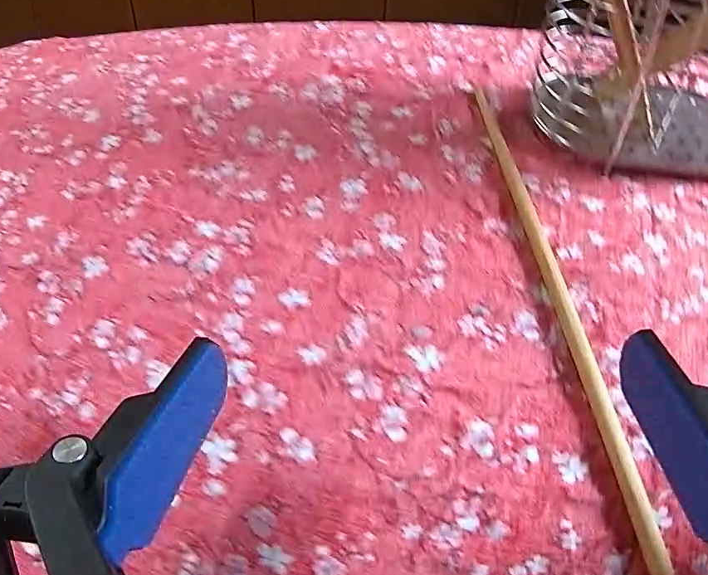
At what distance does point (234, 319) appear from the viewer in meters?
0.189

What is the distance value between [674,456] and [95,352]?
0.613 ft

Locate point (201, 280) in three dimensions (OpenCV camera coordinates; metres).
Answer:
(-0.061, -0.002, 0.200)

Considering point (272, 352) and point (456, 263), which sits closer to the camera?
point (272, 352)

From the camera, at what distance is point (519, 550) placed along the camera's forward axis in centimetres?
13.5

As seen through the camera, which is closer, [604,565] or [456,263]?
[604,565]

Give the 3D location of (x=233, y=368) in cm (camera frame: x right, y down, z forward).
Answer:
(-4.3, 2.9, 17.7)

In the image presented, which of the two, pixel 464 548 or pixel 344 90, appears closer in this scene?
pixel 464 548

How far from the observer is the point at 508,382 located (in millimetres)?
170

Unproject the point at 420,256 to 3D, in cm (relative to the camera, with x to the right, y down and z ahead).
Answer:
(2.7, -1.2, 20.5)

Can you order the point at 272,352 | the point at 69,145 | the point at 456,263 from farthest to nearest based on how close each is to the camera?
the point at 69,145 > the point at 456,263 > the point at 272,352

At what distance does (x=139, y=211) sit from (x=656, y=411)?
21.8 cm

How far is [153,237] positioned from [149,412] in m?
0.142

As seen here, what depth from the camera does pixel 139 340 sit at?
0.183 meters

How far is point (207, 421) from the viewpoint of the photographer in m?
0.109

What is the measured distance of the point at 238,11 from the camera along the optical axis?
126.9 centimetres

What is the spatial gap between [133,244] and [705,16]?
30.2 cm

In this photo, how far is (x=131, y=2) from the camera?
123.0 cm

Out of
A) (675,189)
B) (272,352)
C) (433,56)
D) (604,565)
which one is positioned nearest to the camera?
(604,565)

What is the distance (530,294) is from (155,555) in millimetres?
165

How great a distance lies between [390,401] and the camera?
16.9 centimetres

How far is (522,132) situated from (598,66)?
0.114 meters

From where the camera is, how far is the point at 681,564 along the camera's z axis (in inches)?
4.83
